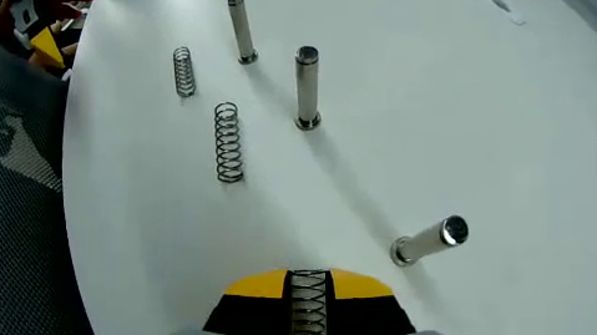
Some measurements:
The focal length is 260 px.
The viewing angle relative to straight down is 25 deg.
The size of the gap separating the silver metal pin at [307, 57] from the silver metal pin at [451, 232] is 87 millimeters.
